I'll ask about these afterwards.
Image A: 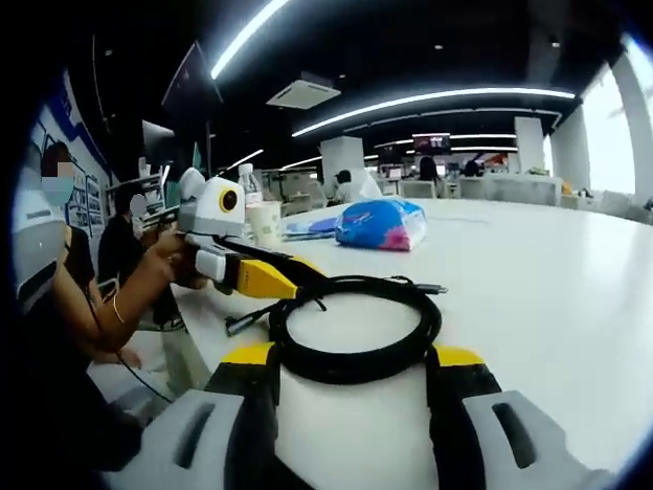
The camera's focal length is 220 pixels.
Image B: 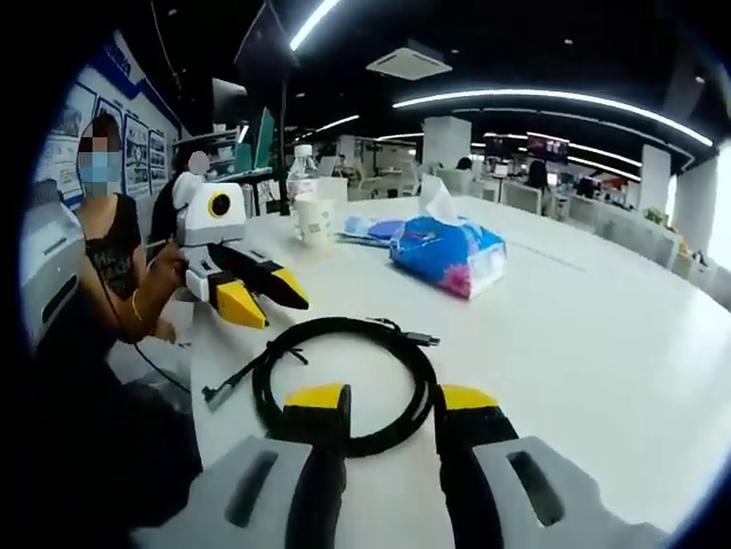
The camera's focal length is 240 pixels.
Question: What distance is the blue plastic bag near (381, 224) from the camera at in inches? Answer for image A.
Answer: roughly 13.3 inches

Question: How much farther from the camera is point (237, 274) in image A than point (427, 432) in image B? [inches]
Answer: 1.8 inches

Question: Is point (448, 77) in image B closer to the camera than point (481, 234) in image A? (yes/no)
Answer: no

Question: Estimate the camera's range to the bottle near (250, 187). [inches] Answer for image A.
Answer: roughly 17.4 inches

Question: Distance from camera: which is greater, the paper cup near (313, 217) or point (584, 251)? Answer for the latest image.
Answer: point (584, 251)

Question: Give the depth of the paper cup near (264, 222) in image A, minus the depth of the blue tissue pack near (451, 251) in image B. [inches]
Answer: 5.2 inches

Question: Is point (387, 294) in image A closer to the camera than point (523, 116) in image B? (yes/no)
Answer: yes

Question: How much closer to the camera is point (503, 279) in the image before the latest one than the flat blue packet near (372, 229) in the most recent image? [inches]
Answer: 10.8 inches

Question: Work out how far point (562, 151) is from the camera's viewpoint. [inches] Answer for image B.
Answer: roughly 87.2 inches

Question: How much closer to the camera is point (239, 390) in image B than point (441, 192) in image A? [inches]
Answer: 87.0 inches

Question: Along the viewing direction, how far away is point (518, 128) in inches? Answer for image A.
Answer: roughly 120.5 inches

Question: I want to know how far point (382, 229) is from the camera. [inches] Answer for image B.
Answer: roughly 17.8 inches

